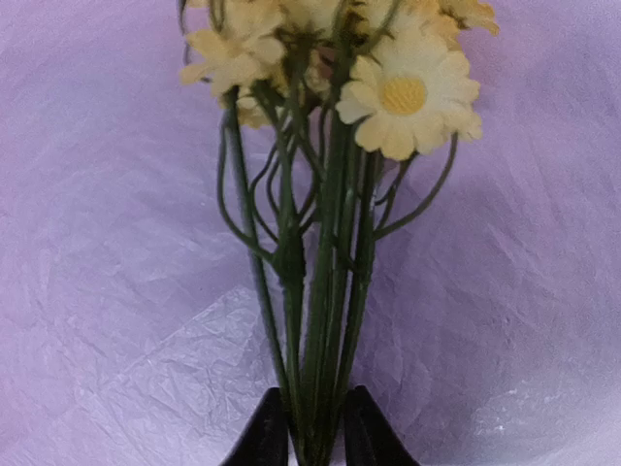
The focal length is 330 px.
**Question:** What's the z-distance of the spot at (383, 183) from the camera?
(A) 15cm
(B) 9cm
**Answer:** (B)

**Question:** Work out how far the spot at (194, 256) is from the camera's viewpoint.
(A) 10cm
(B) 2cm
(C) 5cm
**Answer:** (A)

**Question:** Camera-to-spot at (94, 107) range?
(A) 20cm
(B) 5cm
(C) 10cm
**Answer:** (C)

